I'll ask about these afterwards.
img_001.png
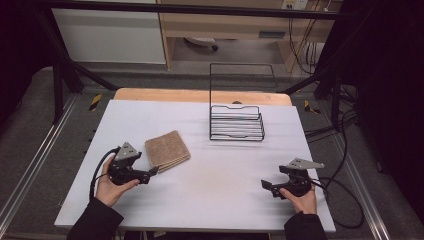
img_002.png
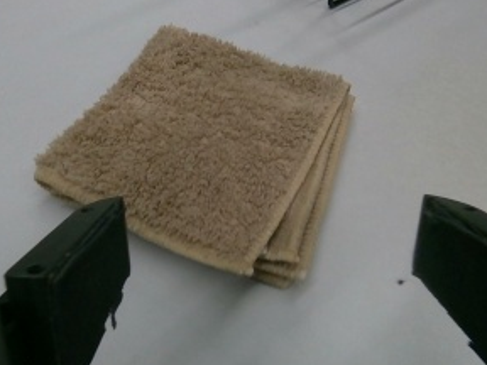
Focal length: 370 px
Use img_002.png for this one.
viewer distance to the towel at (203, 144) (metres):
0.184
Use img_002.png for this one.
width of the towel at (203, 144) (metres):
0.132
